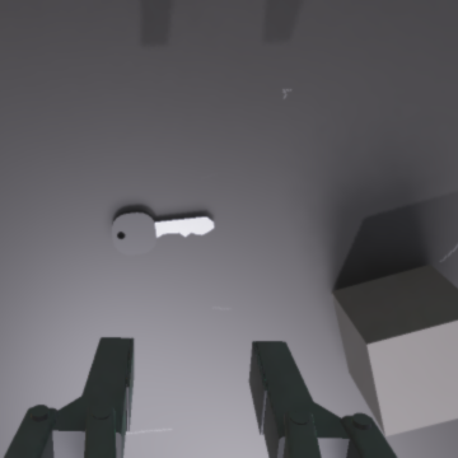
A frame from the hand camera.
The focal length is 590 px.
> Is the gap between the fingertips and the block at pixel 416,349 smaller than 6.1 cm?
no
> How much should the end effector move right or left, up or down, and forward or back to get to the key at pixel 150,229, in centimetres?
left by 1.6 cm / up by 0.1 cm / forward by 10.5 cm
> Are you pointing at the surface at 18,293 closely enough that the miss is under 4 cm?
no
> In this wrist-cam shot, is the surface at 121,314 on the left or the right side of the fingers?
left
